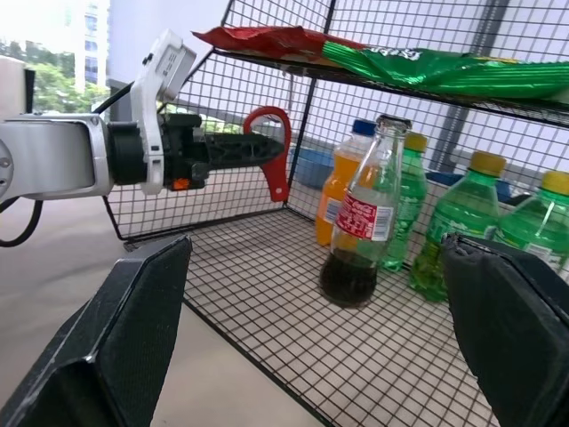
closer to viewer point (172,333) vs the opener located at (271,148):
point (172,333)
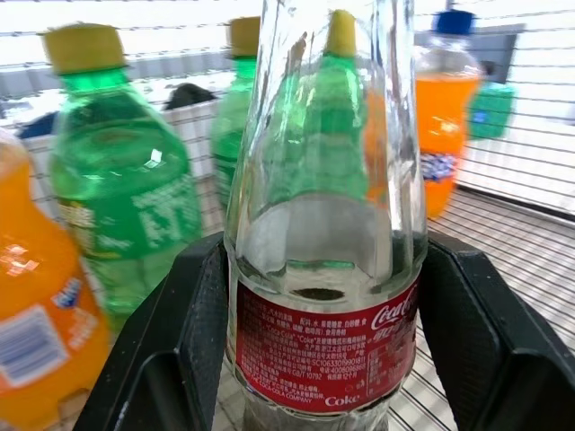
closer to viewer point (249,161) vs point (16,408):
point (249,161)
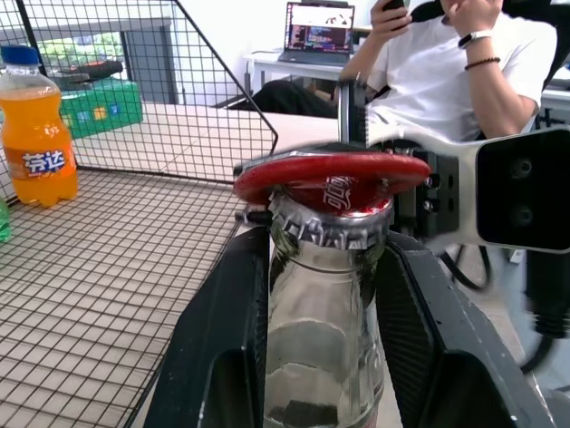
closer to viewer the red crown cap located at (334,198) vs the seated person located at (450,63):
the red crown cap
